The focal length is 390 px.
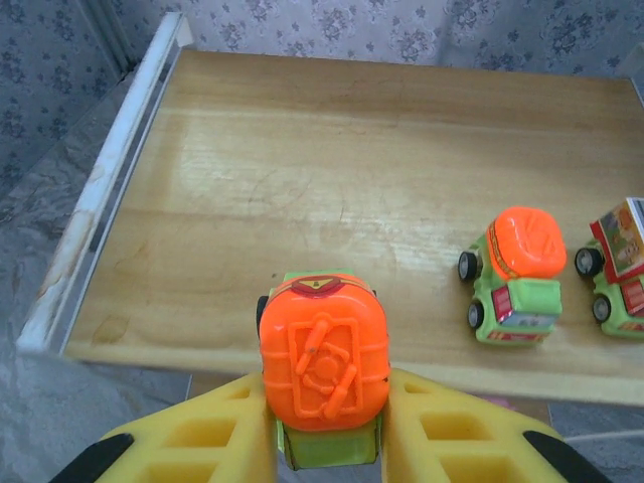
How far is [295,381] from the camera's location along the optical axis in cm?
7.3

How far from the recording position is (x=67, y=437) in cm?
44.1

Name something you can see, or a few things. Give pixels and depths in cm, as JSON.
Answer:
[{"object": "shelf", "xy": [302, 191], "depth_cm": 20.2}, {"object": "orange-topped green truck", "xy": [322, 374], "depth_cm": 7.2}]

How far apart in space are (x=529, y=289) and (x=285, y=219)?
4.35 inches

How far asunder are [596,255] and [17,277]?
2.136ft

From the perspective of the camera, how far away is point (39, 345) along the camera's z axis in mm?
138

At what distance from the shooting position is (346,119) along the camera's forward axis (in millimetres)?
227

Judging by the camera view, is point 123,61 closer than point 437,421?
No

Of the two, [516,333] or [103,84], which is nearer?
[516,333]

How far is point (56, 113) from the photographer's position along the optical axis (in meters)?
0.692

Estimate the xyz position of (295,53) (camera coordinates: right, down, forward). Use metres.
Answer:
(-0.044, -0.297, 0.617)

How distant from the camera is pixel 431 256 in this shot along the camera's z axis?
7.28 inches

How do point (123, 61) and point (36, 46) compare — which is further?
point (123, 61)

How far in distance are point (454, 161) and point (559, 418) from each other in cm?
40.7

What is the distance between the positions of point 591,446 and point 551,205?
0.400 metres

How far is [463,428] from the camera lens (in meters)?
0.071

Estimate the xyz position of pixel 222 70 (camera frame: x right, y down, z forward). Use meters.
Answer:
(-0.063, -0.108, 0.246)

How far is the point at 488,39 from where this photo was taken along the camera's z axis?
489 millimetres
